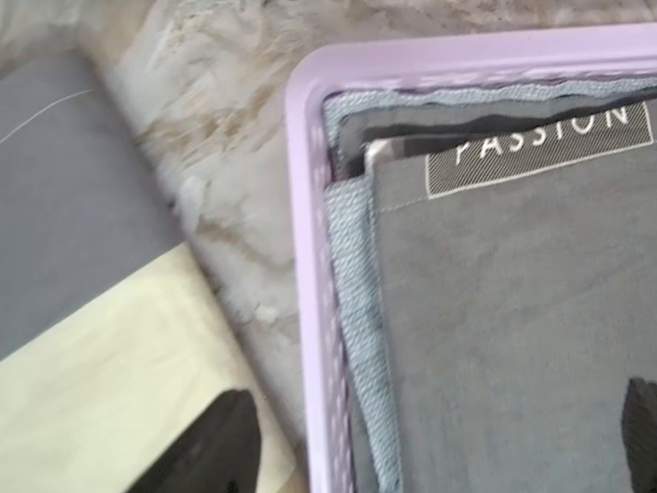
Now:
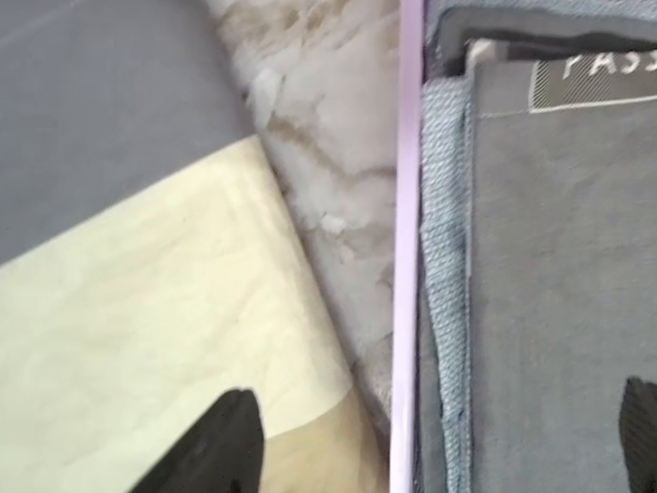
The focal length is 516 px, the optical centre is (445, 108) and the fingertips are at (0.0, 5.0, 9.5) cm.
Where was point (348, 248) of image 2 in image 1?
[283, 335]
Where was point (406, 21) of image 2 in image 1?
[293, 149]
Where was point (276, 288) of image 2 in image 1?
[212, 386]
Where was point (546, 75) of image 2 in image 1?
[439, 164]
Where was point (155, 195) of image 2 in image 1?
[89, 313]
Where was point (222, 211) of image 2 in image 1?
[154, 320]
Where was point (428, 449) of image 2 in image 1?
out of view
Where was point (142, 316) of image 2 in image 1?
[85, 430]
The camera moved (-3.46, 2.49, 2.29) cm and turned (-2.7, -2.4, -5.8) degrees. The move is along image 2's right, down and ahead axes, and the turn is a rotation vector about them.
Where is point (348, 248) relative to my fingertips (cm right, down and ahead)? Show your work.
Same point in image 1: (283, 335)
Lens distortion: small
Without the rotation = (283, 335) rotated by (2.7, 2.4, 5.8) degrees = (289, 288)
Shift in x = 289 - 348 = -59 px
Pixels from centre = 289 - 445 = -156 px
Depth = (focal length × move right - pixels from centre × move ahead) / shift = (516 × (-3.46) - (-156) × 2.29) / (-59) = (-1785.36 - (-357.24)) / (-59) = -1428.12 / (-59) = 24.2 cm
Right of the camera ≈ -4.5 cm
Down from the camera ≈ 6.1 cm
Offset = (right, down, depth) - fingertips = (-4.5, 6.1, 24.2) - (0.0, 5.0, 9.5) = (-4.5, 1.1, 14.7) cm
Between the fingers? no
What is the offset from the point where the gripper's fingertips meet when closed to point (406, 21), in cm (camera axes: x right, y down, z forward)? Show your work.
Same point in image 1: (293, 149)
Lens distortion: small
Without the rotation = (293, 149) rotated by (2.7, 2.4, 5.8) degrees = (314, 110)
Shift in x = 314 - 406 = -92 px
Pixels from centre = 314 - 445 = -131 px
Depth = (focal length × move right - pixels from centre × move ahead) / shift = (516 × (-3.46) - (-131) × 2.29) / (-92) = (-1785.36 - (-299.99)) / (-92) = -1485.37 / (-92) = 16.1 cm
Right of the camera = (x - centre x) × depth / focal length = (406 - 445) × 16.1 / 516 = -1.2 cm
Down from the camera = (y - centre y) × depth / focal length = (21 - 108) × 16.1 / 516 = -2.7 cm
Offset = (right, down, depth) - fingertips = (-1.2, -2.7, 16.1) - (0.0, 5.0, 9.5) = (-1.2, -7.7, 6.6) cm
Between the fingers? no
